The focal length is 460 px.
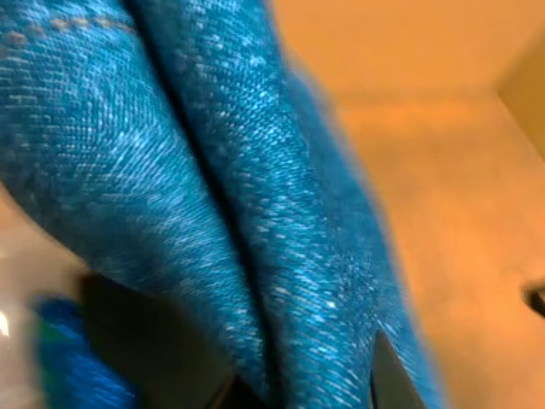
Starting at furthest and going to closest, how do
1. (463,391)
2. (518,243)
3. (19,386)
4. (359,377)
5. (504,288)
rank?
(518,243) > (504,288) > (463,391) > (19,386) > (359,377)

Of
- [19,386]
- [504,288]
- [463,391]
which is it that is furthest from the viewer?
[504,288]

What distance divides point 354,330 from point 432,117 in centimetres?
86.8

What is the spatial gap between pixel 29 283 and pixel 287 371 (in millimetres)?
478

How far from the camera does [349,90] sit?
2.460ft

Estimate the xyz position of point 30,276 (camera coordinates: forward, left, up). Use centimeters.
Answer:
(48.2, 23.8, -7.0)

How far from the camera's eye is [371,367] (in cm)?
7.3

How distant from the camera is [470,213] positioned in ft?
2.524

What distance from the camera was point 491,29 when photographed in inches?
29.80

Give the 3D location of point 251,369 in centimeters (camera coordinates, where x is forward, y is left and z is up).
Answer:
(7.2, 0.3, -2.5)

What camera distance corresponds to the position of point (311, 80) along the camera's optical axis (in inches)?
27.02

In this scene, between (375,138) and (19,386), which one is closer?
(19,386)

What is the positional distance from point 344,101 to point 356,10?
201mm

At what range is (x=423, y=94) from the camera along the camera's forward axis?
86.6 centimetres

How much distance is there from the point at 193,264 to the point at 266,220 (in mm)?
14

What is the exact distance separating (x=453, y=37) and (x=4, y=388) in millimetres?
755

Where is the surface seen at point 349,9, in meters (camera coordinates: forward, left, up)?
(0.584, -0.101, 0.255)

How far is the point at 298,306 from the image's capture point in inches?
2.77

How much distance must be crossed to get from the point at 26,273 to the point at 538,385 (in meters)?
0.673

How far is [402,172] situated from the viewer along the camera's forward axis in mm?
757

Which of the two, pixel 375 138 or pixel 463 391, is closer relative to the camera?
pixel 463 391

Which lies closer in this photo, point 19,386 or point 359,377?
point 359,377

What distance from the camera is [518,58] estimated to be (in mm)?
896
